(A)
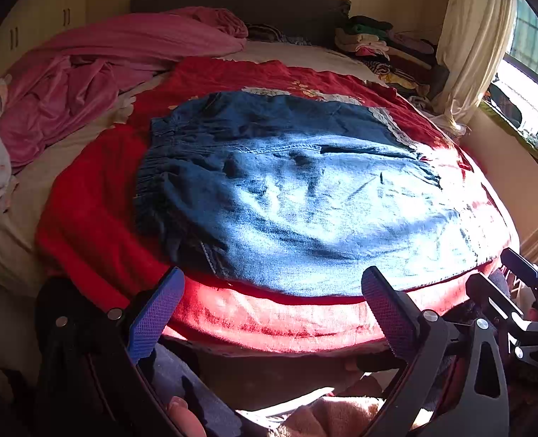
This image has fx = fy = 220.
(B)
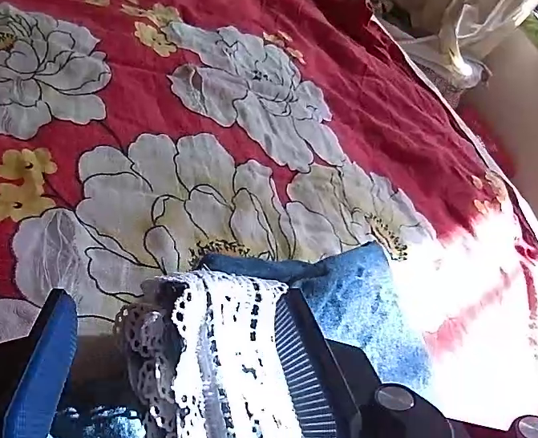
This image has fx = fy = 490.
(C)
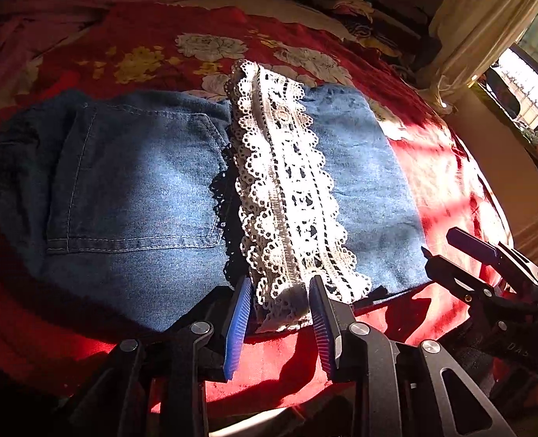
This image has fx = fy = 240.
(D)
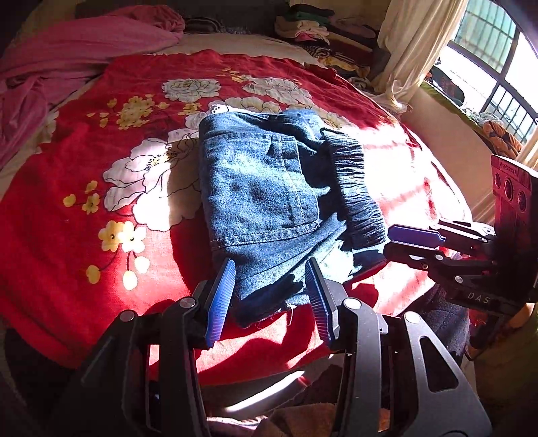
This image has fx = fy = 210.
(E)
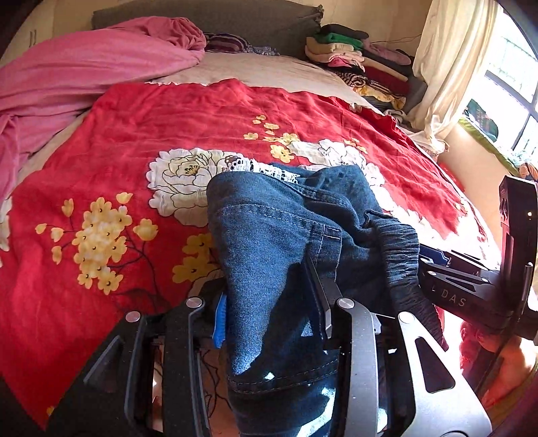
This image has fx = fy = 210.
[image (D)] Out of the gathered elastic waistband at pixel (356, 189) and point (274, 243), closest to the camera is point (274, 243).
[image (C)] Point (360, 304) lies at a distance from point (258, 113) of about 15 centimetres.
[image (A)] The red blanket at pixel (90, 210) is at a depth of 18 centimetres.
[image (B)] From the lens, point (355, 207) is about 34 centimetres away.
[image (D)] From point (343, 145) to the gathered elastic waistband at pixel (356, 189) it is 4 centimetres.
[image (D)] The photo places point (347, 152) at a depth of 16 centimetres.
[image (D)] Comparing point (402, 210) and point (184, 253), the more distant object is point (402, 210).
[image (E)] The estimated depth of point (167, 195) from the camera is 17 centimetres.
